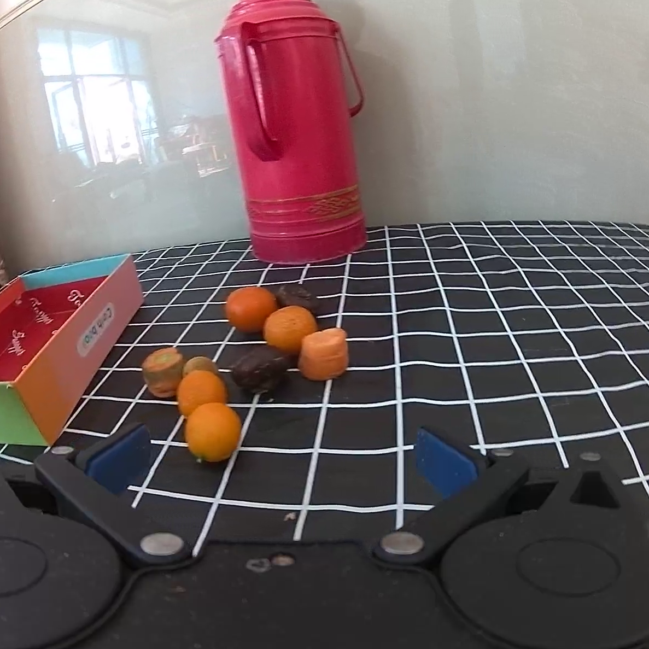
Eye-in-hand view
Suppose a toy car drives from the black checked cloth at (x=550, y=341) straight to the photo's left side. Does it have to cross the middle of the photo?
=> yes
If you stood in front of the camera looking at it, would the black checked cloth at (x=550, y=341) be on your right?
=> no
